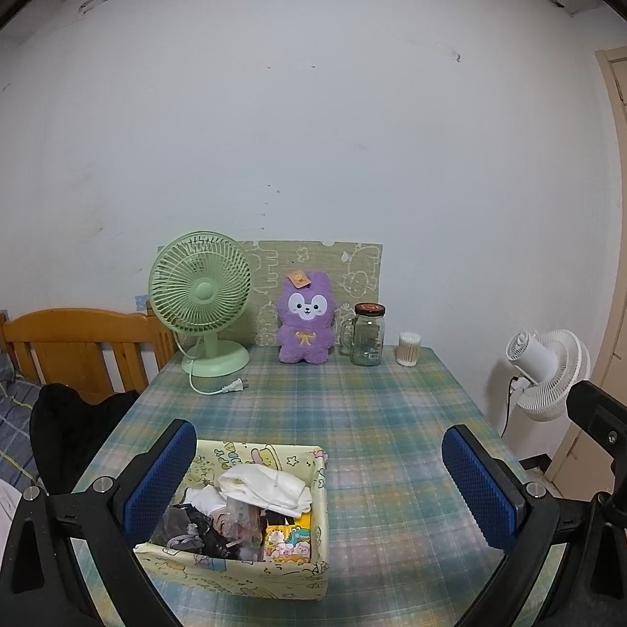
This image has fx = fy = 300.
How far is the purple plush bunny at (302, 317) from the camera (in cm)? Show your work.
Real size ≈ 13.1 cm
Edge pixels: (279, 317), (333, 317)
Size in the image = 333 - 279 = 54 px
Depth = focal length * real size / size in the image = 300 * 13.1 / 54 = 72.8 cm
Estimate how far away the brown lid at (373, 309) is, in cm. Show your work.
Real size ≈ 7.2 cm
Edge pixels: (354, 309), (385, 309)
Size in the image = 385 - 354 = 31 px
Depth = focal length * real size / size in the image = 300 * 7.2 / 31 = 69.7 cm
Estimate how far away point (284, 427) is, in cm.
50.3
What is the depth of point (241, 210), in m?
0.682
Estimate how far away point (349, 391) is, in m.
0.614
